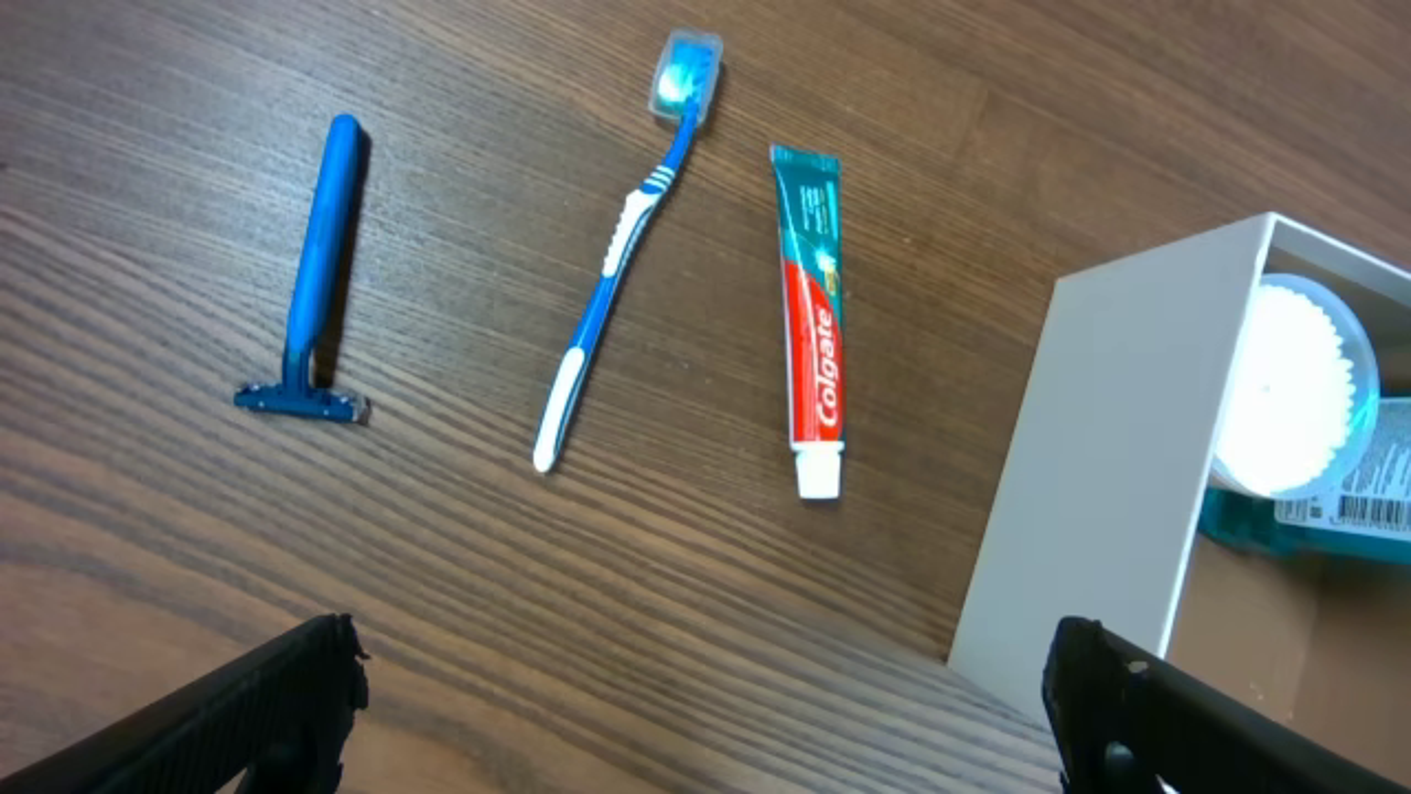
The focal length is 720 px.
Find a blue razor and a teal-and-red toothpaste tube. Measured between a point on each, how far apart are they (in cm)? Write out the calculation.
Blue razor: at (292, 398), depth ≈ 25.5 cm
Teal-and-red toothpaste tube: at (805, 168), depth ≈ 29.5 cm
Gap across the image ≈ 21.2 cm
Depth gap = 29.5 − 25.5 = 4.0 cm
Distance = √(gap across the image² + depth gap²) = √(21.2² + 4.0²) = 21.6 cm
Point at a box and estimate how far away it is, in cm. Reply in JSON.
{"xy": [1286, 629], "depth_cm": 34.0}
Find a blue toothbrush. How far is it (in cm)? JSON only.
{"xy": [688, 67], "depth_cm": 28.6}
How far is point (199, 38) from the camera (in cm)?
26.6
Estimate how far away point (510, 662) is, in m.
0.276
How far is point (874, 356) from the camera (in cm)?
30.8
